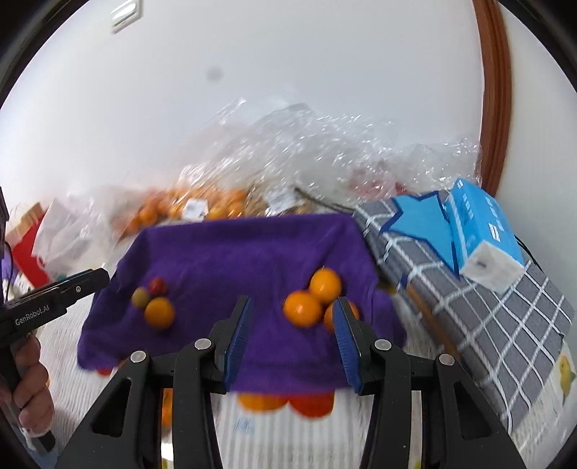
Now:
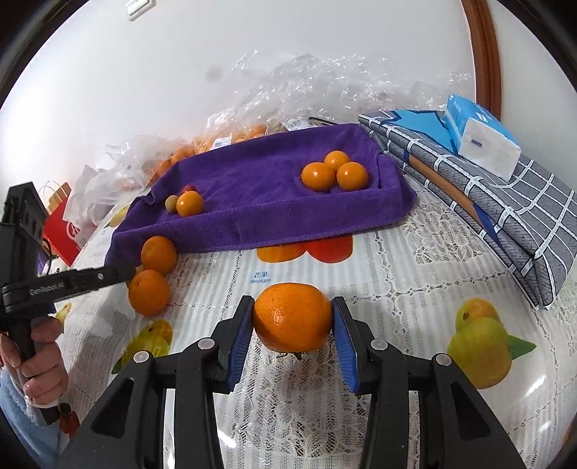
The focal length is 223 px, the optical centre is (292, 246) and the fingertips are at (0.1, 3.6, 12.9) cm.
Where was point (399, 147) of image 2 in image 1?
[398, 267]
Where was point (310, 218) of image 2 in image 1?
[293, 370]
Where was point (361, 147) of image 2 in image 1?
[354, 258]
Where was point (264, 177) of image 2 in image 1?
[240, 282]
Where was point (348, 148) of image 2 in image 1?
[338, 252]
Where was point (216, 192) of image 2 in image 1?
[188, 291]
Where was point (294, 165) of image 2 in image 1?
[275, 271]
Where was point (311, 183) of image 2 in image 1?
[294, 319]
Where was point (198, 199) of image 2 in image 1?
[169, 313]
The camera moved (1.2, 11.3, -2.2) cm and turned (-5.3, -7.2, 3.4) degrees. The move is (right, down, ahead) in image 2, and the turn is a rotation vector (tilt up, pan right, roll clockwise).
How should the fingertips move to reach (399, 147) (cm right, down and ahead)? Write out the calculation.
Same point in image 1: (398, 267)
Lens distortion: too large to triangulate
Depth by eye ≈ 22.5 cm
Right of the camera ≈ 12.8 cm
Down from the camera ≈ -11.8 cm
Offset = (right, down, depth) - fingertips = (12.8, -11.8, 22.5) - (0.1, 3.6, 12.9) = (12.7, -15.4, 9.6) cm
Would the fingertips close on that exact spot? no
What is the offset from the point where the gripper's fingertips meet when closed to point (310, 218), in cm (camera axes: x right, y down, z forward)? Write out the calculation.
Same point in image 1: (293, 370)
Lens distortion: too large to triangulate
Depth by eye ≈ 17.7 cm
Right of the camera = (x - centre x) * depth / focal length = (310 - 292) * 17.7 / 223 = 1.4 cm
Down from the camera = (y - centre y) * depth / focal length = (218 - 246) * 17.7 / 223 = -2.2 cm
Offset = (right, down, depth) - fingertips = (1.4, -2.2, 17.7) - (0.1, 3.6, 12.9) = (1.3, -5.8, 4.8) cm
Would the fingertips close on that exact spot? no
